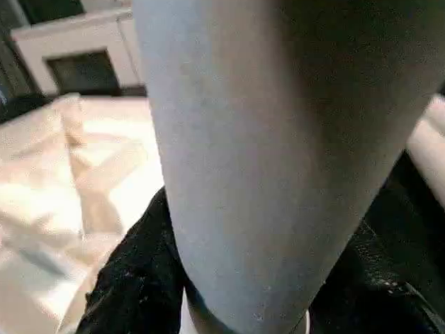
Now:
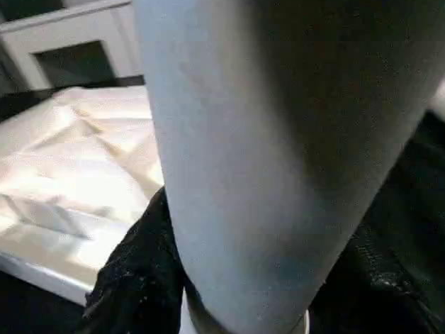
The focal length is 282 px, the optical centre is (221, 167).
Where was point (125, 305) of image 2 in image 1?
on the gripper
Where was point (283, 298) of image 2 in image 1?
on the gripper
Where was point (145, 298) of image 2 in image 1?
on the gripper
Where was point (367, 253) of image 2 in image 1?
on the gripper
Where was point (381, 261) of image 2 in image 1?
on the gripper
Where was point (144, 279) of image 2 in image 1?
on the gripper
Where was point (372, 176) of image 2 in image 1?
on the gripper
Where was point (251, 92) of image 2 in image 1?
out of view
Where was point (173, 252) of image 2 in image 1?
on the gripper
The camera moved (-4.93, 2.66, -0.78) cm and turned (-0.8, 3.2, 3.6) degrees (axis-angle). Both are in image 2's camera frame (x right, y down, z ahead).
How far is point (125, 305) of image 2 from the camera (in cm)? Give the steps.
Same point in image 1: it moves with the camera, so can't triangulate
Depth by eye ≈ 5.8 cm
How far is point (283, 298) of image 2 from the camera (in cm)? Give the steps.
Same point in image 1: it moves with the camera, so can't triangulate
Depth by eye ≈ 6.8 cm
